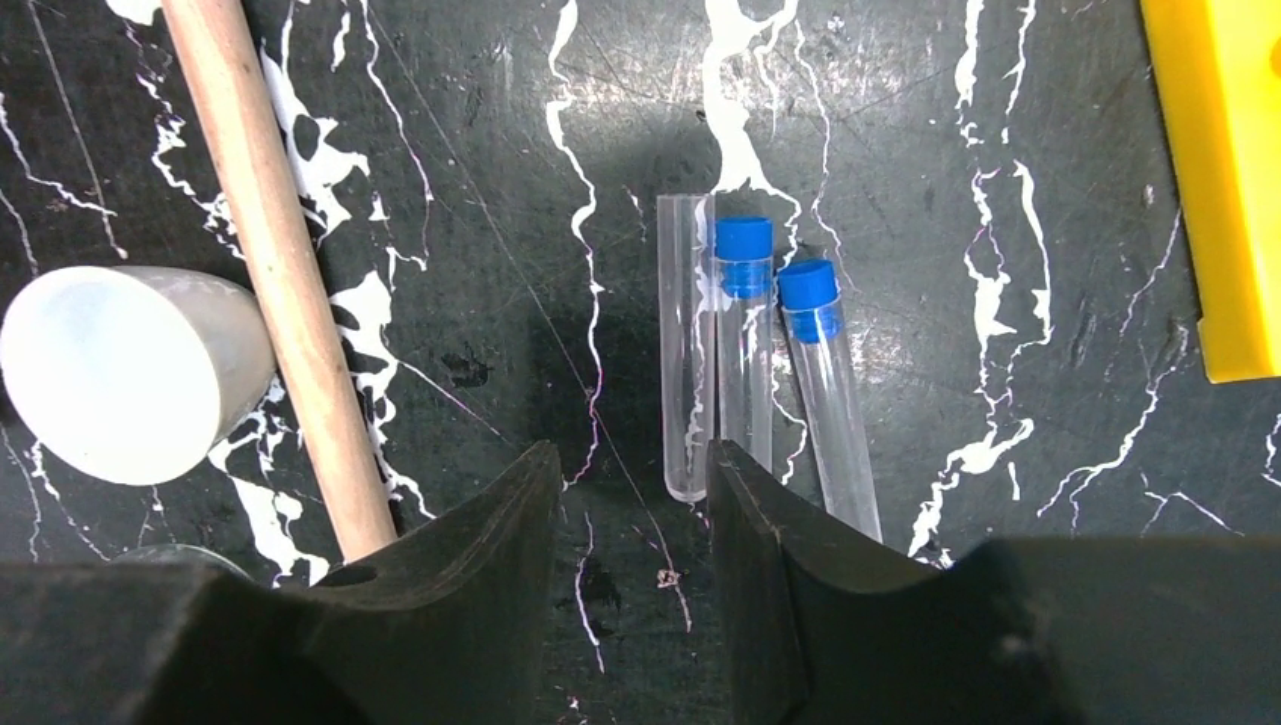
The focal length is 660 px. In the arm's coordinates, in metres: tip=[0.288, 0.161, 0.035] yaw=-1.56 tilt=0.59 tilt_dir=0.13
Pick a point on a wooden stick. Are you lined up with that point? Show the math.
Wooden stick: pixel (251, 124)
Going straight down, the gripper lands at: (616, 415)
Error right in the picture ≈ -0.076 m
Error up in the picture ≈ 0.070 m
Picture right, in the arm's axes = (cos(yaw), sin(yaw)) = (cos(-1.56), sin(-1.56)) = (0.011, -1.000)
Picture up, in the arm's axes = (-sin(yaw), cos(yaw)) = (1.000, 0.011)
Move = error right × picture right + error up × picture up = -0.076 × (0.011, -1.000) + 0.070 × (1.000, 0.011) = (0.069, 0.077) m
Target = tip + move = (0.288, 0.161) + (0.069, 0.077) = (0.357, 0.238) m
Length of the move = √(0.069² + 0.077²) = 0.103 m
Lined up (within 0.02 m)? 0.103 ≥ 0.02, so no
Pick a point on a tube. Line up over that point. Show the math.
Tube: pixel (807, 278)
Going straight down, the gripper lands at: (616, 415)
Error right in the picture ≈ 0.044 m
Error up in the picture ≈ 0.037 m
Picture right, in the arm's axes = (cos(yaw), sin(yaw)) = (cos(-1.56), sin(-1.56)) = (0.011, -1.000)
Picture up, in the arm's axes = (-sin(yaw), cos(yaw)) = (1.000, 0.011)
Move = error right × picture right + error up × picture up = 0.044 × (0.011, -1.000) + 0.037 × (1.000, 0.011) = (0.037, -0.044) m
Target = tip + move = (0.288, 0.161) + (0.037, -0.044) = (0.325, 0.117) m
Length of the move = √(0.037² + (-0.044)²) = 0.057 m
Lined up already (within 0.02 m)? 0.057 ≥ 0.02, so no
